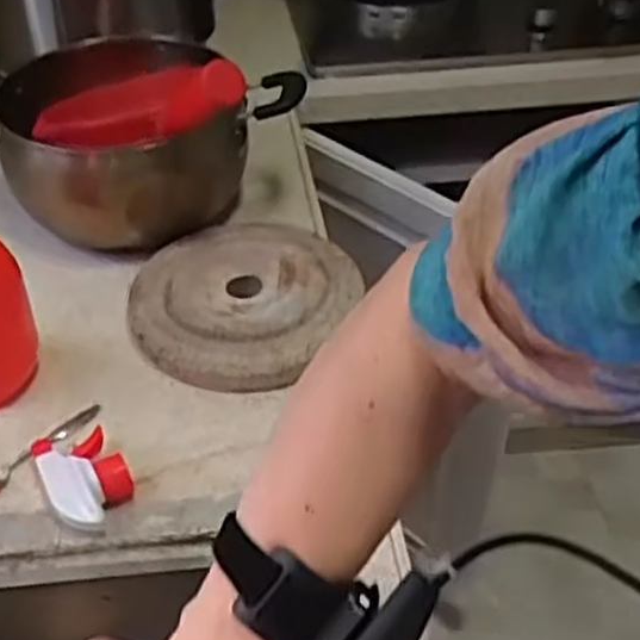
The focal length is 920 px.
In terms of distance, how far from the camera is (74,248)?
91.8 cm

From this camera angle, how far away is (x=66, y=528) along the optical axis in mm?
643

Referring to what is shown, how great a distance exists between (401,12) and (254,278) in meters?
0.71

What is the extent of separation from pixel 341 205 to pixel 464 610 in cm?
71.8

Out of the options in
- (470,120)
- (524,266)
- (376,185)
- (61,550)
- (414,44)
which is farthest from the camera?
(414,44)

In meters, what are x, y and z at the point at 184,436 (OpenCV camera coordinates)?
(-0.107, 0.092, 0.715)

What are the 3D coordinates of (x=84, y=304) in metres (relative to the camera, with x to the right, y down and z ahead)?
(-0.222, -0.015, 0.849)

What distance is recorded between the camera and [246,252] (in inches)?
34.18

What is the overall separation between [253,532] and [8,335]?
1.291 feet

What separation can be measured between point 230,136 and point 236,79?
11.7 centimetres

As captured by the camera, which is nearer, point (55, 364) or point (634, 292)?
point (634, 292)

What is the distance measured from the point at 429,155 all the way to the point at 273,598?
3.480ft

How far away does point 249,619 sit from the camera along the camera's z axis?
38.2cm

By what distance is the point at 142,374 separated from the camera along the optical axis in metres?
0.79

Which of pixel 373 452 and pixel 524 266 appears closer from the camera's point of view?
pixel 524 266

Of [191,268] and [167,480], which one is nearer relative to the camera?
[167,480]

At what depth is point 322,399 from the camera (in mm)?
378

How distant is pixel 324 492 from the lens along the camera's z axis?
379 mm

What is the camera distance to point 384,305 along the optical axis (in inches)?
15.08

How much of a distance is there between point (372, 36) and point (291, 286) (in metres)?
0.78

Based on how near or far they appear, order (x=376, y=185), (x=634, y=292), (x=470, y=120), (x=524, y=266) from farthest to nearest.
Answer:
(x=470, y=120) → (x=376, y=185) → (x=524, y=266) → (x=634, y=292)

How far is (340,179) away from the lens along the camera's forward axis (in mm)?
1225

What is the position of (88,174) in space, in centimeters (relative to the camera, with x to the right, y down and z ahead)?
(-21.6, -13.6, 84.4)
